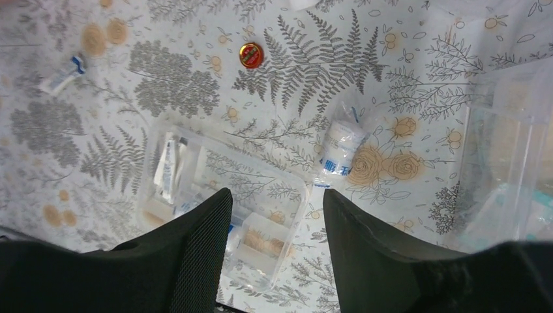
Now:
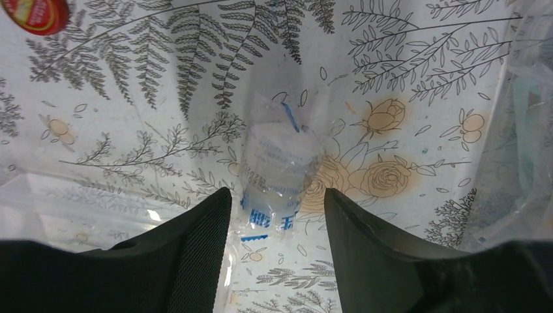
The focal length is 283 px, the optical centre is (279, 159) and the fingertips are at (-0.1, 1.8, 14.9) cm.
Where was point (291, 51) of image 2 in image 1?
[359, 88]
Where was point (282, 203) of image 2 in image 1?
[343, 157]
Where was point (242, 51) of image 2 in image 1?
[336, 85]
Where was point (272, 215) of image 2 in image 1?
[337, 164]
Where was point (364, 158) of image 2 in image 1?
[392, 150]
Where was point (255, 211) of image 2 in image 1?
[328, 161]
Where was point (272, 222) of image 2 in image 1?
[336, 168]
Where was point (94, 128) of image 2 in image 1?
[250, 115]
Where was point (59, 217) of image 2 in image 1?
[206, 167]
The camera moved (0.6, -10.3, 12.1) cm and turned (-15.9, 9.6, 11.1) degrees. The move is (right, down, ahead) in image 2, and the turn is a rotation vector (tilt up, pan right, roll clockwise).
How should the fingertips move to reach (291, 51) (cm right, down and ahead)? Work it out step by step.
In image 1: (359, 88)
Lens distortion: small
With the camera's turn undone = (359, 88) rotated by (15.9, -9.6, -11.1) degrees = (292, -12)
Disparity in y = -12 - 51 = -63 px
Pixels from centre = -12 - 159 = -171 px
Depth = (focal length × move down - pixels from centre × move ahead) / disparity = (283 × (-10.3) - (-171) × 12.1) / (-63) = (-2914.9 - (-2069.1)) / (-63) = -845.8 / (-63) = 13.4 cm
Right of the camera = (x - centre x) × depth / focal length = (291 - 279) × 13.4 / 283 = 0.6 cm
Down from the camera = (y - centre y) × depth / focal length = (51 - 159) × 13.4 / 283 = -5.1 cm
From the fingertips = (right, down, depth) - fingertips = (0.6, -5.1, 13.4) - (-0.1, 1.8, 14.9) = (0.7, -6.9, -1.5) cm
If I closed now, would that point be between the fingertips? no
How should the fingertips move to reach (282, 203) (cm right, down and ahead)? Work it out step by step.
In image 1: (343, 157)
Lens distortion: small
With the camera's turn undone = (343, 157) rotated by (15.9, -9.6, -11.1) degrees = (287, 69)
Disparity in y = 69 - 203 = -134 px
Pixels from centre = 69 - 159 = -90 px
Depth = (focal length × move down - pixels from centre × move ahead) / disparity = (283 × (-10.3) - (-90) × 12.1) / (-134) = (-2914.9 - (-1089)) / (-134) = -1825.9 / (-134) = 13.6 cm
Right of the camera = (x - centre x) × depth / focal length = (282 - 279) × 13.6 / 283 = 0.1 cm
Down from the camera = (y - centre y) × depth / focal length = (203 - 159) × 13.6 / 283 = 2.1 cm
From the fingertips = (right, down, depth) - fingertips = (0.1, 2.1, 13.6) - (-0.1, 1.8, 14.9) = (0.2, 0.3, -1.3) cm
If I closed now, would that point be between the fingertips? yes
